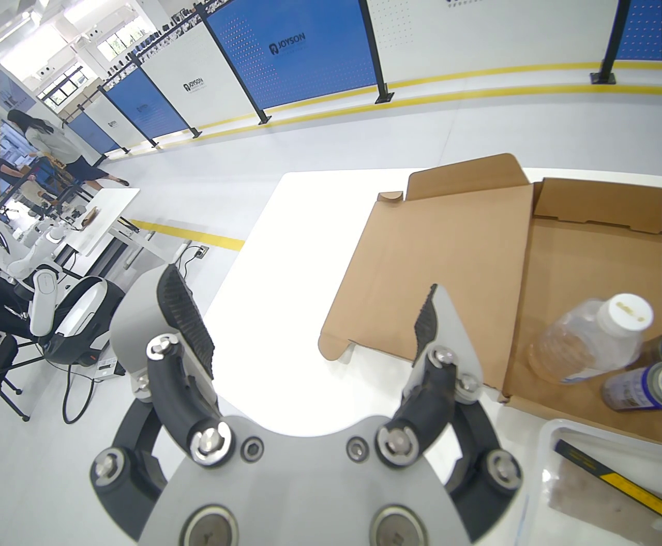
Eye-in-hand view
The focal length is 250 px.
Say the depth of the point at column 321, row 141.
About 215.5cm from the camera.

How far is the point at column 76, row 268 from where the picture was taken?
About 286.4cm from the camera.

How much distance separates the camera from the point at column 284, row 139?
I'd estimate 243.1cm.

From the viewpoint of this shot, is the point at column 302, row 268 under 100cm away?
yes

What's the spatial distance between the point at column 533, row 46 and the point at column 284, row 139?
approx 200.1cm

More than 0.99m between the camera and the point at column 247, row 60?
yes

